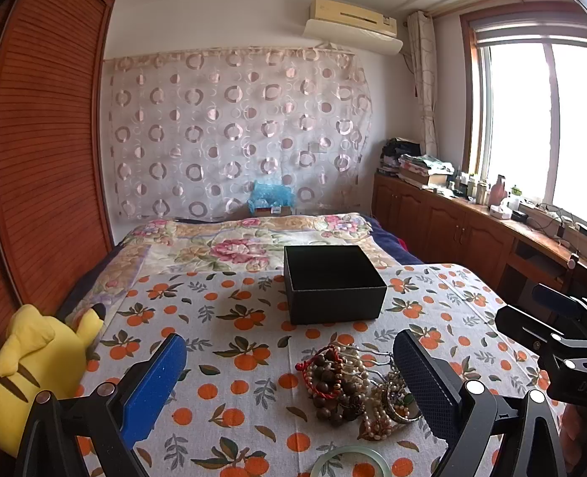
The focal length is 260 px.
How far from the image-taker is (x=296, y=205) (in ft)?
7.46

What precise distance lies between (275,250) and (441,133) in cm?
184.3

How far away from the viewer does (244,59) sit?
1.73m

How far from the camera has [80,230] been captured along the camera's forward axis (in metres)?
0.84

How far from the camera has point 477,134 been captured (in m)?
1.57

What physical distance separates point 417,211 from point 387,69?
1.44m

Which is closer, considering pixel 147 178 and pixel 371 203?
pixel 147 178

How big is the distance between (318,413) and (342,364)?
0.186 feet

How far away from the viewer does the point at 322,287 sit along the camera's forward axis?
1.364 feet

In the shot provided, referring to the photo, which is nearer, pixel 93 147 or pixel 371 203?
pixel 93 147

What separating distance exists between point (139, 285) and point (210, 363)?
0.23m

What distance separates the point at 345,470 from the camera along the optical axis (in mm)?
151

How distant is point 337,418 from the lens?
200mm

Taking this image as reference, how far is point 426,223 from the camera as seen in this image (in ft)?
5.59

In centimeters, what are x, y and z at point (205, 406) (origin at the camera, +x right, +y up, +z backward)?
(-8.8, -16.6, -20.7)

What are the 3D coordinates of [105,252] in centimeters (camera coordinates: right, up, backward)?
(-96.5, -5.0, -106.7)
